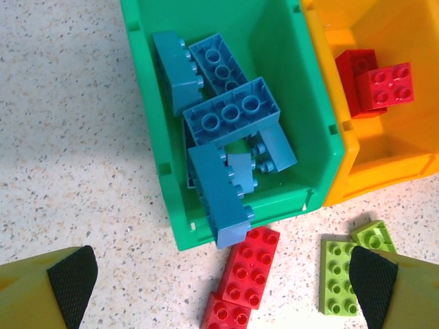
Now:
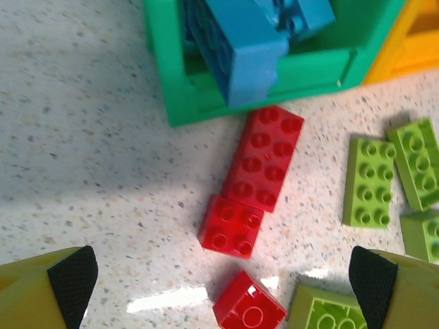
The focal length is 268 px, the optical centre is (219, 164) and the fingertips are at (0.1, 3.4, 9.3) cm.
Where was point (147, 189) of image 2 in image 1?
[161, 290]
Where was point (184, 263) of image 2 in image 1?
out of view
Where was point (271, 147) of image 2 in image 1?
[255, 256]
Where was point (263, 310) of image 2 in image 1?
out of view
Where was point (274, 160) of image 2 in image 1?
[258, 266]
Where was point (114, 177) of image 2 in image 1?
[135, 282]
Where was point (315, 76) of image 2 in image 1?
[284, 207]
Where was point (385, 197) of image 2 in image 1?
[351, 290]
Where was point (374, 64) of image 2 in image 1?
[328, 196]
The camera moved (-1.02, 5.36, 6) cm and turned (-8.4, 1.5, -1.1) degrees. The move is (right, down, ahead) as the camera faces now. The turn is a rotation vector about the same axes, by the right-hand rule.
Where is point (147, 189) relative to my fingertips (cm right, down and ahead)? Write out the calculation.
Match in image 1: (161, 290)
Lens distortion: small
Corrected for the turn = (161, 290) rotated by (8.4, -1.5, 1.1) degrees = (155, 244)
Disparity in y = 244 - 189 = 55 px
Pixels from centre = 244 - 164 = 80 px
Depth = (focal length * move down - pixels from centre * move ahead) / disparity = (268 * 5.36 - 80 * 6) / 55 = (1436.48 - 480) / 55 = 956.48 / 55 = 17.4 cm
Right of the camera = (x - centre x) * depth / focal length = (147 - 219) * 17.4 / 268 = -4.7 cm
Down from the camera = (y - centre y) * depth / focal length = (189 - 164) * 17.4 / 268 = 1.6 cm
From the fingertips = (right, down, depth) - fingertips = (-4.7, 1.6, 17.4) - (0.1, 3.4, 9.3) = (-4.8, -1.8, 8.1) cm
Would closing now pinch that exact spot? no
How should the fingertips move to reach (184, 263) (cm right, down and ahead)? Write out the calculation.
Match in image 1: out of view, so can't triangulate
Estimated depth ≈ 17.1 cm
Right of the camera = (x - centre x) * depth / focal length = (184 - 219) * 17.1 / 268 = -2.2 cm
Down from the camera = (y - centre y) * depth / focal length = (263 - 164) * 17.1 / 268 = 6.3 cm
From the fingertips = (right, down, depth) - fingertips = (-2.2, 6.3, 17.1) - (0.1, 3.4, 9.3) = (-2.3, 2.9, 7.8) cm
Would closing now pinch that exact spot? no
